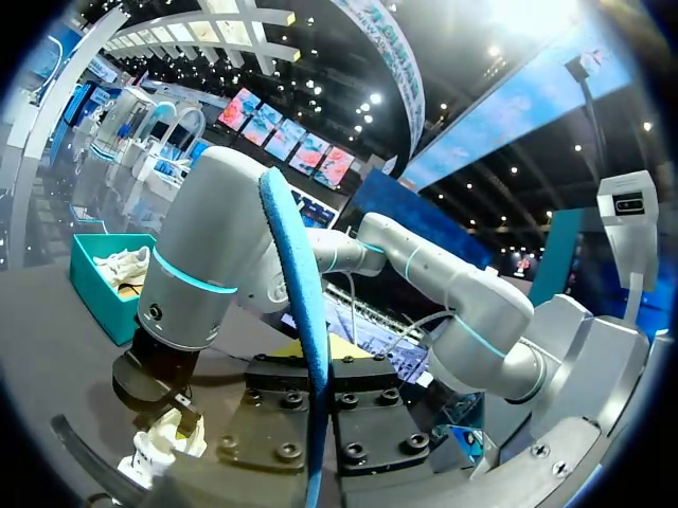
Point (267, 93) appears at a camera distance of 564 centimetres.
Point (241, 71) sits 465 centimetres from the camera.
When point (402, 153) and point (191, 231) are compared by camera distance, the farther is point (402, 153).
The camera sees point (433, 133) at a depth of 437 centimetres.
Going straight from point (191, 231) to point (241, 71) covers 752 centimetres.
Point (433, 161) has a depth from the camera of 481 centimetres.
